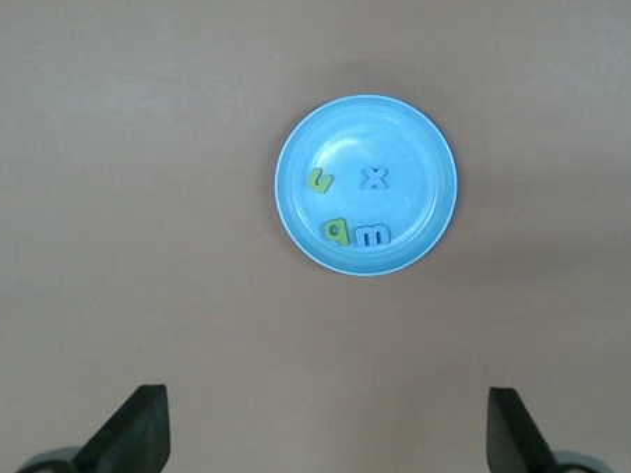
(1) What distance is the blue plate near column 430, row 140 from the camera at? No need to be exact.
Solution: 58 cm.
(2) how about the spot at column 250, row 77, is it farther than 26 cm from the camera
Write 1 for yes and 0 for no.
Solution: 1
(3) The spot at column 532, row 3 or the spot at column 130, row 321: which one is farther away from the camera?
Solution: The spot at column 130, row 321.
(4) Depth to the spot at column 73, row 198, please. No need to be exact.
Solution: 64 cm.
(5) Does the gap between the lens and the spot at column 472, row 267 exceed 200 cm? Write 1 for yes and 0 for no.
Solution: 0
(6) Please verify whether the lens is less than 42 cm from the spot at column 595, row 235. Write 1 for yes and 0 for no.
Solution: 0
